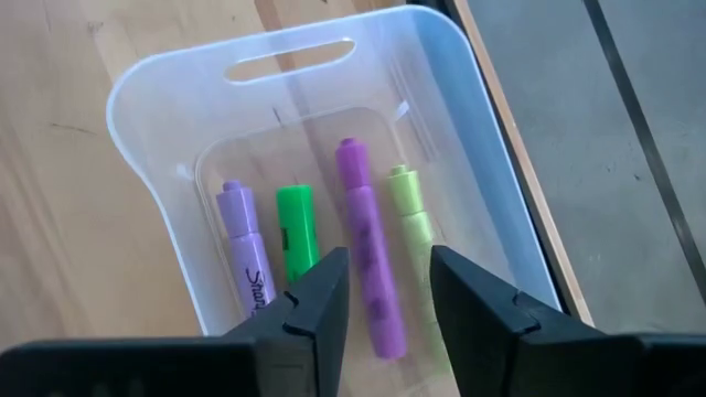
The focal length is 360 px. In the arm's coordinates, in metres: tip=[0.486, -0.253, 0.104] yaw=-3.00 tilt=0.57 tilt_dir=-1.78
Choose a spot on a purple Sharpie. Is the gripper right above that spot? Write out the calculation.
Purple Sharpie: pixel (244, 259)
Where the gripper would land: (341, 261)
Gap right in the image: about -0.051 m
Gap up in the image: about 0.001 m
Image right, in the arm's axes = (cos(yaw), sin(yaw)) = (cos(-3.00), sin(-3.00)) = (-0.990, -0.141)
Image up, in the arm's axes = (-sin(yaw), cos(yaw)) = (0.141, -0.990)
Move = gap right * image right + gap up * image up = -0.051 * (-0.990, -0.141) + 0.001 * (0.141, -0.990) = (0.051, 0.006) m
Goal = tip + move = (0.486, -0.253) + (0.051, 0.006) = (0.537, -0.247) m
Length of the move = sqrt(0.051^2 + 0.006^2) = 0.051 m
Lined up (within 0.02 m)? 0.051 >= 0.02, so no
